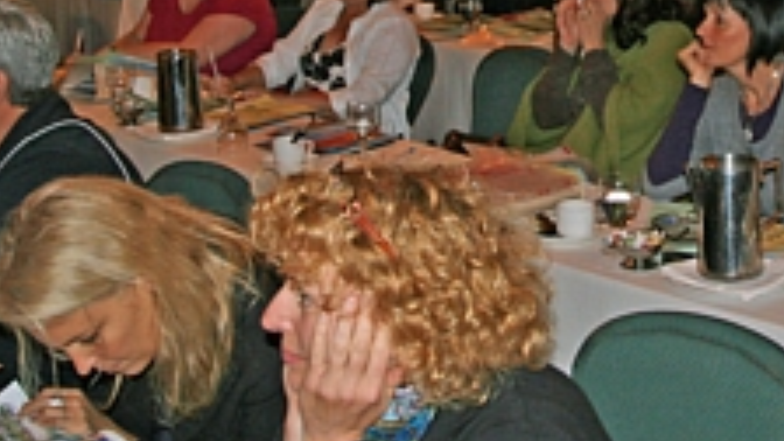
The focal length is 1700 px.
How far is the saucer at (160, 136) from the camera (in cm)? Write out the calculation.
Opposite edges: (126, 131), (219, 132)
Real size ≈ 29.2 cm
Apparent size = √((219 − 126)² + (132 − 131)²) = 93 px
Depth = focal length × real size ÷ apparent size = 1700 × 29.2 ÷ 93 = 533.8 cm
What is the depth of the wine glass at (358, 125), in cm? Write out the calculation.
Opposite edges: (351, 105), (363, 150)
Real size ≈ 14.1 cm
Apparent size = √((363 − 351)² + (150 − 105)²) = 47 px
Depth = focal length × real size ÷ apparent size = 1700 × 14.1 ÷ 47 = 510.0 cm
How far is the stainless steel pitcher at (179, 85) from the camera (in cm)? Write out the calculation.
Opposite edges: (174, 47), (180, 133)
Real size ≈ 27.1 cm
Apparent size = √((180 − 174)² + (133 − 47)²) = 86 px
Depth = focal length × real size ÷ apparent size = 1700 × 27.1 ÷ 86 = 535.7 cm
